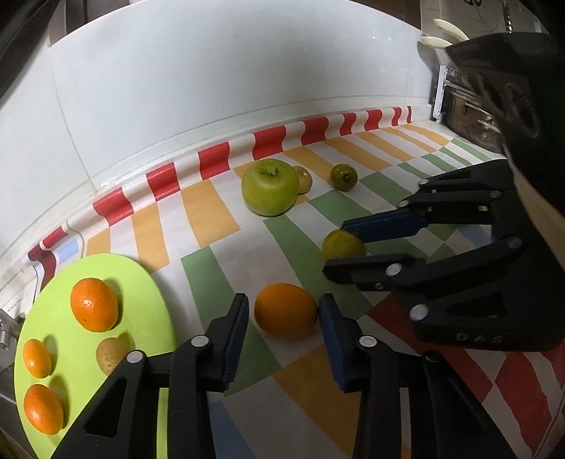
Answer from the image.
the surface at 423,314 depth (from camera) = 6.7 cm
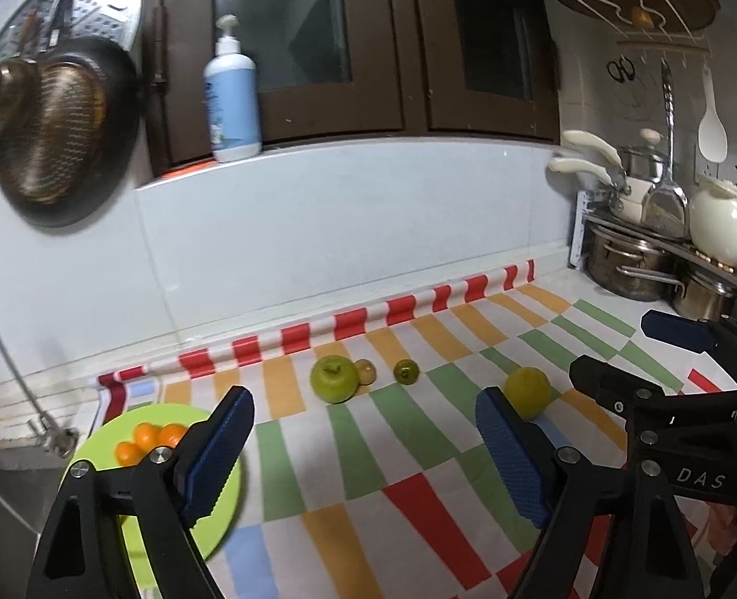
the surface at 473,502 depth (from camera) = 20.5 cm
